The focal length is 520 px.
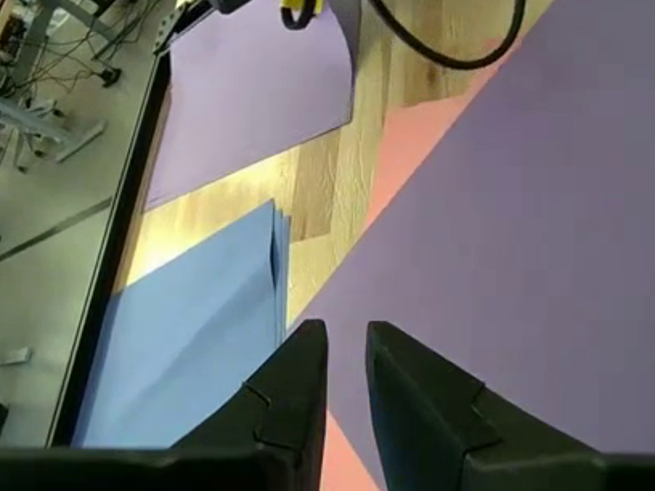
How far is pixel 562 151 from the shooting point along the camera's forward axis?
0.288 m

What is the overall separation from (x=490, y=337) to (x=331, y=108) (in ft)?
0.806

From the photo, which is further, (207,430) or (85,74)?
(85,74)

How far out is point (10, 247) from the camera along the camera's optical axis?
398.7 centimetres

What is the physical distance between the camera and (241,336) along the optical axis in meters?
0.401

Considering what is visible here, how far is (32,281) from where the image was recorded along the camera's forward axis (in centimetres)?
337.4

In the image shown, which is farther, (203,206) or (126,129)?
(126,129)

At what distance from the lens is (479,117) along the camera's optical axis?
33.3 centimetres

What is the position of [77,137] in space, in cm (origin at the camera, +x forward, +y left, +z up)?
(386.5, 191.3, 82.9)

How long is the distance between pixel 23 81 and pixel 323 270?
4.387 m

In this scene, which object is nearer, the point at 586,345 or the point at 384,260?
the point at 586,345

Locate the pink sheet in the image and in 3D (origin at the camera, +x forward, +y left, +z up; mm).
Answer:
(419, 140), at (358, -62, 71)

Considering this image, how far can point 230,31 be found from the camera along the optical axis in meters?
0.627

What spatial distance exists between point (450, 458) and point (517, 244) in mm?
237

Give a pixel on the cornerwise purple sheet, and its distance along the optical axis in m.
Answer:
[612,220], 0.257 m

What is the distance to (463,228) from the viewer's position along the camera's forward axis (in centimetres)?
30.9

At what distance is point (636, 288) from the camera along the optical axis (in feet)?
0.787

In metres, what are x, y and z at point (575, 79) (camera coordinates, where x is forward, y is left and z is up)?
(0.300, -0.138, 0.093)

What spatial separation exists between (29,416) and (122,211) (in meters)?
2.647
